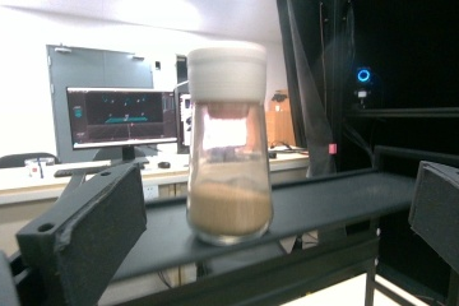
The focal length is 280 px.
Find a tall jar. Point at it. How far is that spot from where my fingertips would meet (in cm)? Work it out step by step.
Where the fingertips would meet: at (273, 171), depth ≈ 11.4 cm
Tall jar: at (227, 145), depth ≈ 19.6 cm
Ahead = object depth − fingertip depth = 19.6 − 11.4 = 8.2 cm
Right of the fingertips ≈ -2.5 cm
Down from the fingertips ≈ -1.3 cm
Straight-line distance = √(ahead² + right² + down²) = √(8.2² + (-2.5)² + (-1.3)²) = 8.7 cm
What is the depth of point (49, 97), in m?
2.96
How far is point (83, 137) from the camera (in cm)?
157.7
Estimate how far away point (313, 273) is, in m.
0.34
